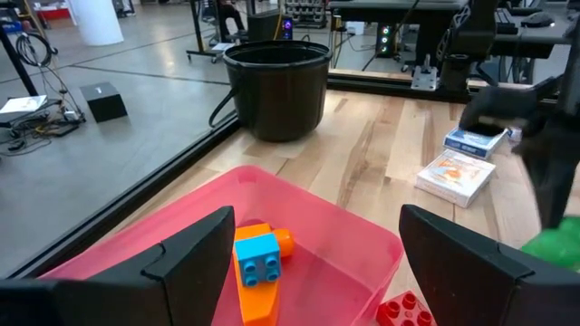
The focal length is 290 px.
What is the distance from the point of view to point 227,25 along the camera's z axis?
424.4 centimetres

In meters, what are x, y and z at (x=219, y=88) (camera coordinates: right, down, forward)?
(-0.808, -0.858, 3.253)

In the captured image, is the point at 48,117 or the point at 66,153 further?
the point at 48,117

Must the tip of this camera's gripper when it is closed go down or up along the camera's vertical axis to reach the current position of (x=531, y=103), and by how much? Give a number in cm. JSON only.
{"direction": "up", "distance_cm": 6.6}

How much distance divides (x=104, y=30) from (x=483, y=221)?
5.788 m

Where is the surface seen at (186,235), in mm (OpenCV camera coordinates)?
(-29, 19, 79)

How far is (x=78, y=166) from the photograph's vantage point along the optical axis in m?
2.048

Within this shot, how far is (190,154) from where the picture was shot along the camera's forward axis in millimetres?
439

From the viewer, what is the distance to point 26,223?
1590 millimetres

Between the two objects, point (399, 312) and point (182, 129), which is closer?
point (399, 312)

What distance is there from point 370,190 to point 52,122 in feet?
10.424

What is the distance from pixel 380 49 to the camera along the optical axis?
3873 mm

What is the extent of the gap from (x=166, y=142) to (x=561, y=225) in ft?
7.820

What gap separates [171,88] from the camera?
3301mm

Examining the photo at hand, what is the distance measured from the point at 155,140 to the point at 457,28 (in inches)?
88.68

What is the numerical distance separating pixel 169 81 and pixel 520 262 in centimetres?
391.3

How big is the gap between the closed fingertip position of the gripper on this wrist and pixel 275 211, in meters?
0.203

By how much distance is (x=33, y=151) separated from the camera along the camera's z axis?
223.9 centimetres

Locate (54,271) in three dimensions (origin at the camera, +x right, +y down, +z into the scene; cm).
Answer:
(-16.9, 7.5, 20.6)

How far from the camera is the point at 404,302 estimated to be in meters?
0.229

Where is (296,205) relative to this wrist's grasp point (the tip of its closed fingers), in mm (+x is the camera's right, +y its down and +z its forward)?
(-6, 19, 177)

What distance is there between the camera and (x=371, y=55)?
3.785 metres

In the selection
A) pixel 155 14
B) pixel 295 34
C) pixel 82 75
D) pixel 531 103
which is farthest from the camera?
pixel 155 14

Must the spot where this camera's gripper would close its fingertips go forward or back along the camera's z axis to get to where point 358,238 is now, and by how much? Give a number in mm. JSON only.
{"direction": "forward", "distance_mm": 141}

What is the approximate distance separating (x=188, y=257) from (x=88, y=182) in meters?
2.229

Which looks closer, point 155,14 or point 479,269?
point 479,269

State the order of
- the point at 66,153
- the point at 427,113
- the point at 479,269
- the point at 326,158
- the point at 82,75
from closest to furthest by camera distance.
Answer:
the point at 479,269, the point at 326,158, the point at 427,113, the point at 66,153, the point at 82,75
